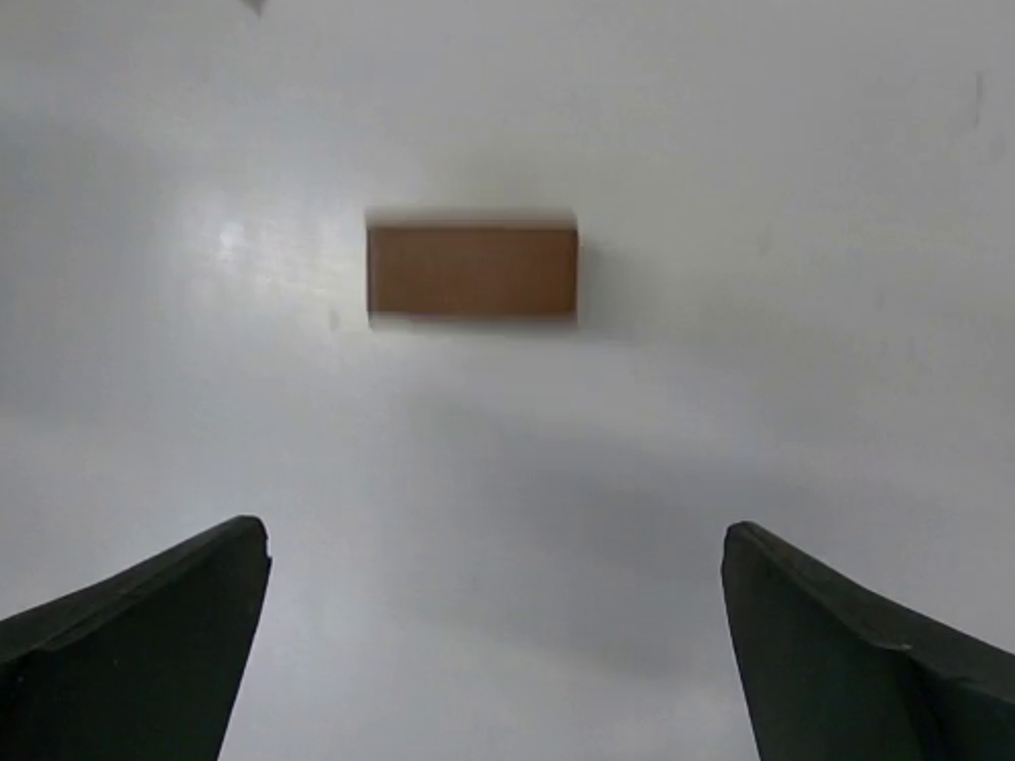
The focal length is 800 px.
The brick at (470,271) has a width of 29 mm.
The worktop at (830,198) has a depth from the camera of 276 mm.
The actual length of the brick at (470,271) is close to 59 mm.
